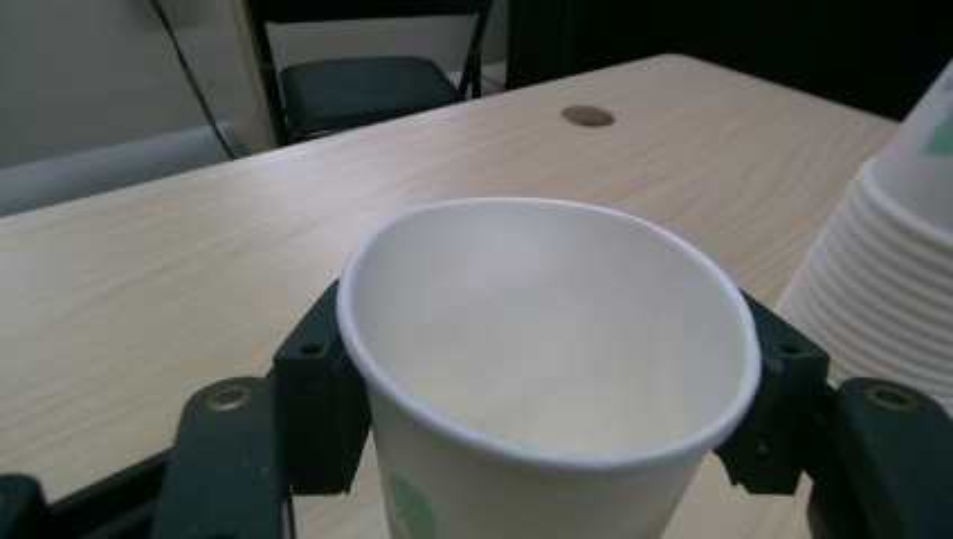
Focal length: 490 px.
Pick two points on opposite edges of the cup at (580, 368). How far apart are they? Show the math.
Real span ≈ 5.2 cm
Opposite edges: (358, 368), (758, 368)
Span in pixels = 758 - 358 = 400 px
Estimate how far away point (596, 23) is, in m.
1.303
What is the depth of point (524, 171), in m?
0.362
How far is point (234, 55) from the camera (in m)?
1.314
